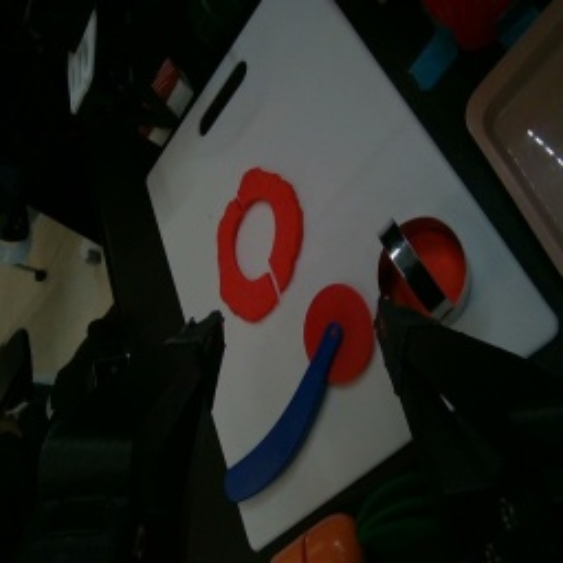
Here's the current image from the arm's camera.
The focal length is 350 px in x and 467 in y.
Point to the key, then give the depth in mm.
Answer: Key not found.
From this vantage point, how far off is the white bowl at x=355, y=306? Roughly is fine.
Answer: Not in this picture.
